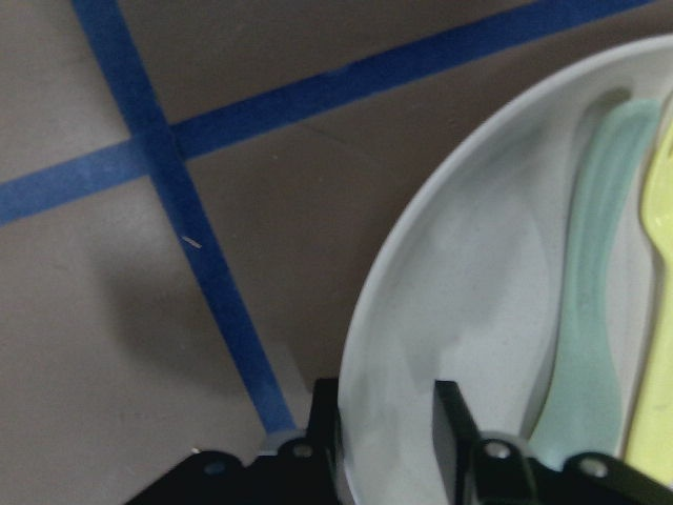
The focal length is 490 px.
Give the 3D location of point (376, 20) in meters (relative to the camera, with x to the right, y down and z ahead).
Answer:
(0.009, -0.067, 0.142)

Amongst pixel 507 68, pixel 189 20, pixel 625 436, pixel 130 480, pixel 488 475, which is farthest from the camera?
pixel 625 436

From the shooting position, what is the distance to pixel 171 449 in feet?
0.579

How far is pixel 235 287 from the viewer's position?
0.161 m

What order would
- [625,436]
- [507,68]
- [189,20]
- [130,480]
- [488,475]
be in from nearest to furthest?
[488,475] < [189,20] < [507,68] < [130,480] < [625,436]

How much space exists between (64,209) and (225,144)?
0.050m

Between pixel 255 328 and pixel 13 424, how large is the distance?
85 mm

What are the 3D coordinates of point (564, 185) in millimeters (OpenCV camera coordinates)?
(73, -22, 163)

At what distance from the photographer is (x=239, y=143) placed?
14.6 centimetres

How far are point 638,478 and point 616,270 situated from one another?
0.094m

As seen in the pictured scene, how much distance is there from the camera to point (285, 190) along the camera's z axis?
0.503ft

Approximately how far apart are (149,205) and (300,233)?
1.81 inches

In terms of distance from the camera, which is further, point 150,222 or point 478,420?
point 478,420

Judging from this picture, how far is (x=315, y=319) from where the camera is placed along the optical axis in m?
0.171

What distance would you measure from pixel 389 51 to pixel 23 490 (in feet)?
0.628

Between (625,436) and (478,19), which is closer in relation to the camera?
(478,19)

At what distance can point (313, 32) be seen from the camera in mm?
139

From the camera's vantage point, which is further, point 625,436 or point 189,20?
point 625,436

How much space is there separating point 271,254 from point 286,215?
14 mm

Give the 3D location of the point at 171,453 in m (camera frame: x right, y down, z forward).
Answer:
(-0.063, 0.073, 0.177)

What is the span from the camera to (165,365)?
165 mm

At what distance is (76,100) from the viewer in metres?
0.133

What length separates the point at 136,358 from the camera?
162mm
